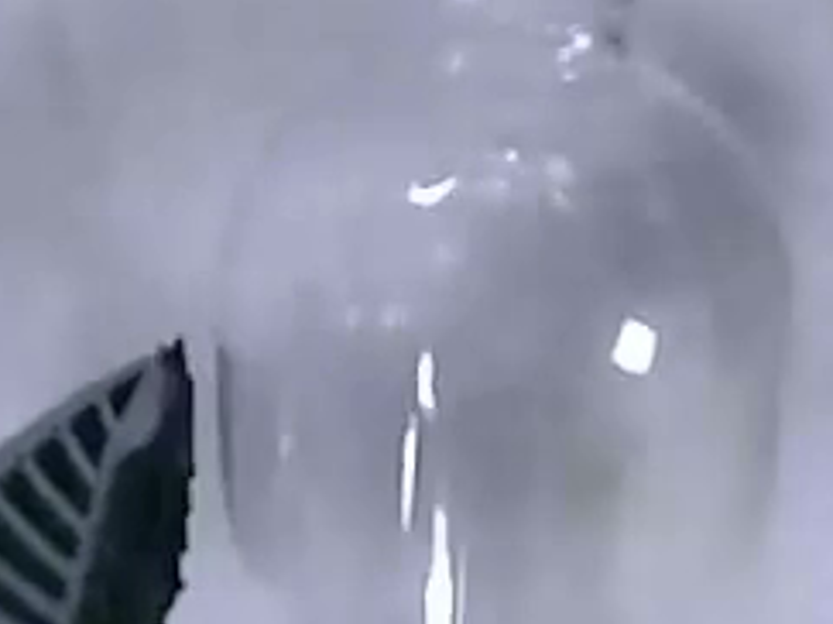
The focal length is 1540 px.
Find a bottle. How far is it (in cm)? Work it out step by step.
Location: (505, 289)
Edges: (221, 413), (773, 413)
Span in pixels = 773 - 221 = 552 px
Real span ≈ 4.8 cm
Depth = focal length × real span / span in pixels = 1540 × 4.8 / 552 = 13.4 cm
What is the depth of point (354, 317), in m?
0.128
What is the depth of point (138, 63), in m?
0.126
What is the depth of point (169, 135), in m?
0.128
